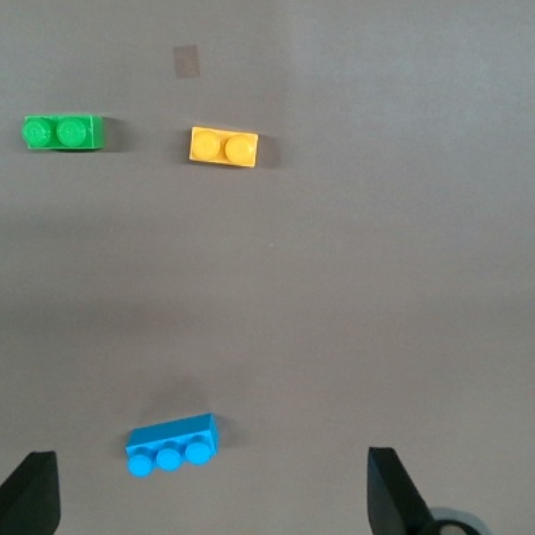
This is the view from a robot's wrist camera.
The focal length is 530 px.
**If a text caption were centered exactly between the green brick at column 45, row 133 and the yellow block at column 212, row 146, on which side of the caption would the yellow block at column 212, row 146 be: right or left?**
Right

**Which side should I shove the green brick at column 45, row 133 from, right or left, so it slides out of the frame across the closer side edge?**
Right

